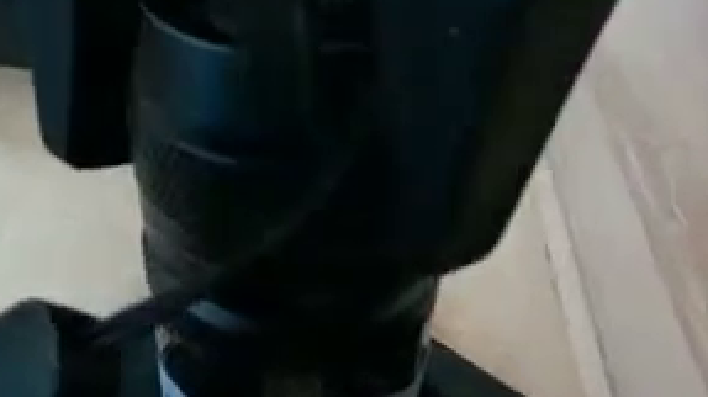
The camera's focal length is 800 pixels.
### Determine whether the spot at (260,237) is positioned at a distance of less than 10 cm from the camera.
yes

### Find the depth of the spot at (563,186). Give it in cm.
22.5 cm

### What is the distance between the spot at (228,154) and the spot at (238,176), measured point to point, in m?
0.002 m

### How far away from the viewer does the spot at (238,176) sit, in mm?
59 mm

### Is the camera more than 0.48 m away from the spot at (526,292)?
no

